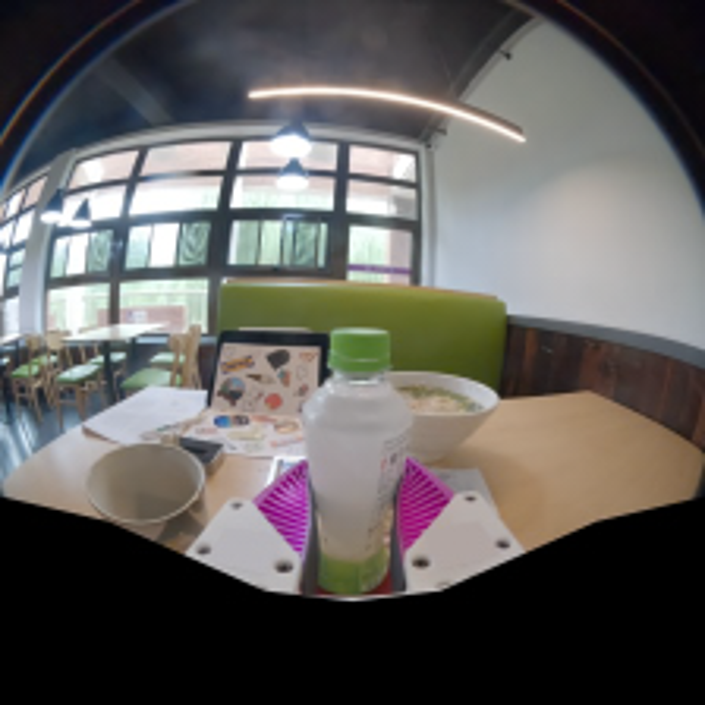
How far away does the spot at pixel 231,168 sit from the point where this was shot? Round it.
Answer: 2.4 meters
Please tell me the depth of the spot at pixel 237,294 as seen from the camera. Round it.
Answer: 1.1 meters
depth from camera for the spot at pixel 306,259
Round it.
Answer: 2.9 meters
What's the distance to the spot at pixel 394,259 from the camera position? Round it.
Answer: 3.1 meters
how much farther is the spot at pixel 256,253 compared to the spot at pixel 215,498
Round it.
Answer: 2.5 meters
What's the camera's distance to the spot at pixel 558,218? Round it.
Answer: 1.0 meters
